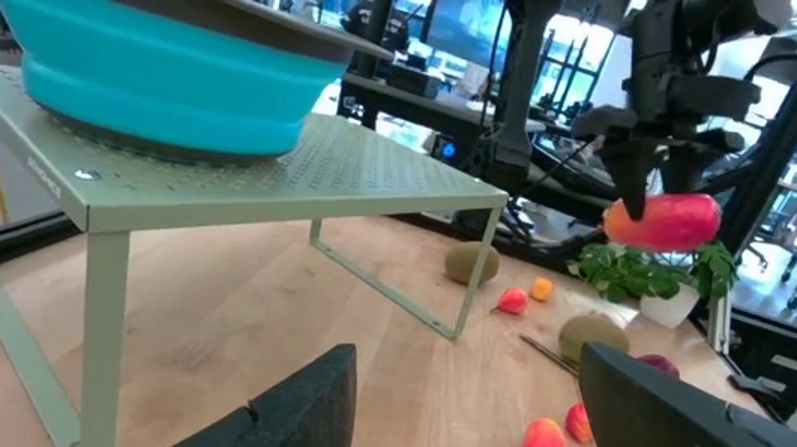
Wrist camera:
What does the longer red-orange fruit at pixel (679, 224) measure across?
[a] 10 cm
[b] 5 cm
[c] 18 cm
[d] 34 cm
b
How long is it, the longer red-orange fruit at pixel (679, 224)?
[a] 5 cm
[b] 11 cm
b
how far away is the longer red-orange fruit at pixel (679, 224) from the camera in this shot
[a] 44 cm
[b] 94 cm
a
